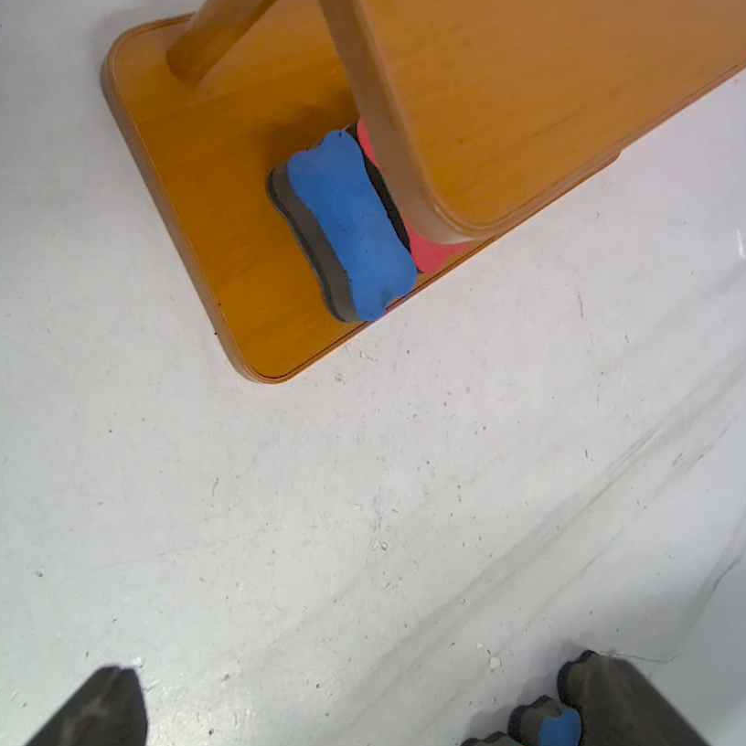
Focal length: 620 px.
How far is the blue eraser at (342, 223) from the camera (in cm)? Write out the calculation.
Actual size ≈ 6.9 cm
Opposite edges: (305, 151), (387, 309)
Size in the image = √((387 − 305)² + (309 − 151)²) = 178 px
Depth = focal length × actual size / size in the image = 620 × 6.9 / 178 = 24.0 cm
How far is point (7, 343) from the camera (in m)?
0.206
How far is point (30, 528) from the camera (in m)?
0.208
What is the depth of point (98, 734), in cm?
8.1
